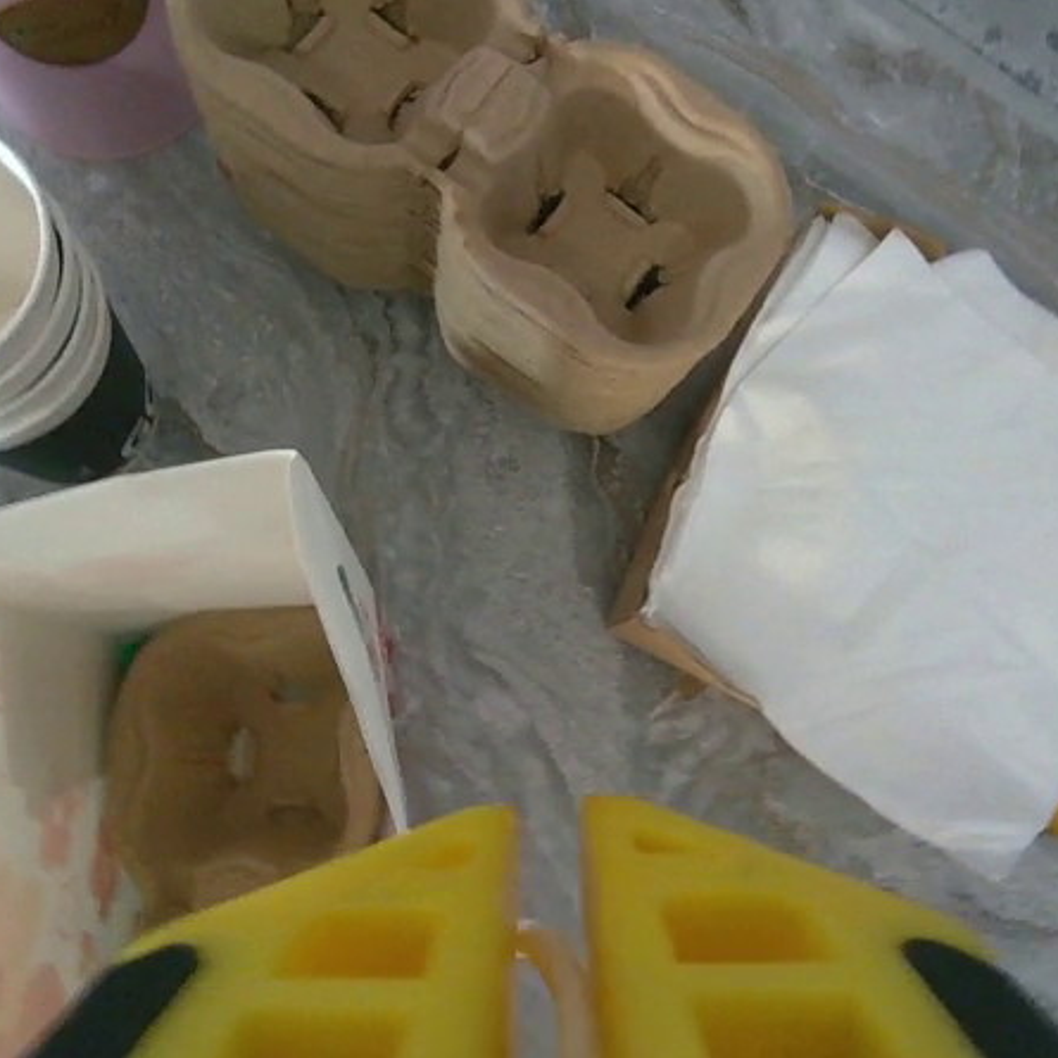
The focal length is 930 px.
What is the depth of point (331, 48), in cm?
34.1
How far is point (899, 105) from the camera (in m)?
0.487
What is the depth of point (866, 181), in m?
0.474
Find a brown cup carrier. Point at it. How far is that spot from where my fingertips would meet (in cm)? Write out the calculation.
Where the fingertips would meet: at (553, 844), depth ~ 9.3 cm
Brown cup carrier: at (590, 217), depth ~ 34.6 cm
Forward = object depth - fingertip depth = 34.6 - 9.3 = 25.3 cm
Right of the fingertips ~ 1.7 cm
Down from the fingertips ~ -13.8 cm
Straight-line distance = sqrt(forward**2 + right**2 + down**2) = sqrt(25.3**2 + 1.7**2 + (-13.8)**2) = 28.9 cm
